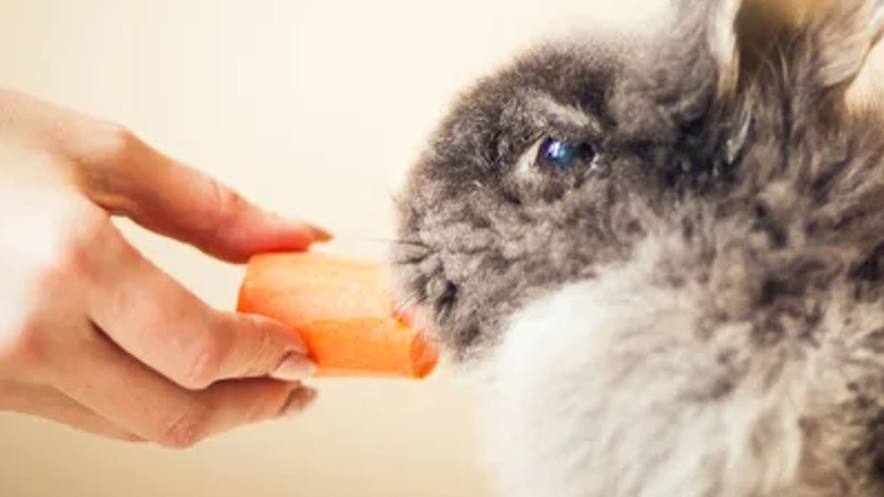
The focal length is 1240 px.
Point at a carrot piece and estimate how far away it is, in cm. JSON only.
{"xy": [338, 313], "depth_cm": 30.7}
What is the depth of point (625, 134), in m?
0.28
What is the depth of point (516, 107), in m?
0.29
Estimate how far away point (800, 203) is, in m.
0.26
